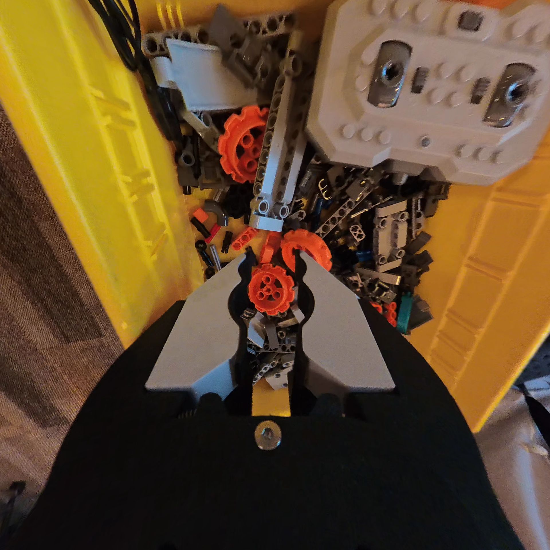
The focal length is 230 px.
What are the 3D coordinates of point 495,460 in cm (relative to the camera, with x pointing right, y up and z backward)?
(32.2, -27.1, -33.8)

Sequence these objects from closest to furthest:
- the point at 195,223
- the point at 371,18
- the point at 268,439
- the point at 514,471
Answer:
the point at 268,439 → the point at 371,18 → the point at 195,223 → the point at 514,471

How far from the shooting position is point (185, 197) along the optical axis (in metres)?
0.15

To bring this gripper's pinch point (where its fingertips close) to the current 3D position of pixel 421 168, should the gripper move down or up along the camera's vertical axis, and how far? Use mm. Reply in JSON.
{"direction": "up", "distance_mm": 37}

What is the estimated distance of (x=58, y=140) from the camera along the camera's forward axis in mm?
53

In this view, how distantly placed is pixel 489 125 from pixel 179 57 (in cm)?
13.2

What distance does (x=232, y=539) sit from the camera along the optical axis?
0.124 ft

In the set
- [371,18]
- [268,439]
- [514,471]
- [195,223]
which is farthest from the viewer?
[514,471]

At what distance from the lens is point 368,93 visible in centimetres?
9.3

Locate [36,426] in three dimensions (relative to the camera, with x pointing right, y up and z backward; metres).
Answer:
(-1.189, -0.755, -1.151)

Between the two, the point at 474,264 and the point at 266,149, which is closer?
the point at 266,149

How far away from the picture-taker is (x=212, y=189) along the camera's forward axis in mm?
152

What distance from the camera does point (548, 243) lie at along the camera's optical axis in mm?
125

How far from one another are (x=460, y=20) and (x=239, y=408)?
252mm

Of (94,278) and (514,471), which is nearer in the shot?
(94,278)

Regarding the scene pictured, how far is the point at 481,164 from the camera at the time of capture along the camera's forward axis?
4.13 inches

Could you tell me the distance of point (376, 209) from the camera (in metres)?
0.17

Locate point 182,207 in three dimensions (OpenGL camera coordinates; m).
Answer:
(-0.057, 0.042, -0.141)

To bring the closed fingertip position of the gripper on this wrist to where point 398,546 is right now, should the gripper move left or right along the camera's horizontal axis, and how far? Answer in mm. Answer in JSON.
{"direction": "right", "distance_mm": 20}

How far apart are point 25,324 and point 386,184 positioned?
1.30 metres

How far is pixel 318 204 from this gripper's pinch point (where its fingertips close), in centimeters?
5.1

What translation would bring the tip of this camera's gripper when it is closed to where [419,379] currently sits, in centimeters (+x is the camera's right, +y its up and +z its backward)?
(4.1, -4.4, 8.8)

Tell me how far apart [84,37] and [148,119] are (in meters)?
0.04

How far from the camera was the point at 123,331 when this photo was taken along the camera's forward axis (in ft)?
0.24

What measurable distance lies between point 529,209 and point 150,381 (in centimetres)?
20.0

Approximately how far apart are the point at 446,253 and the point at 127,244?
208mm
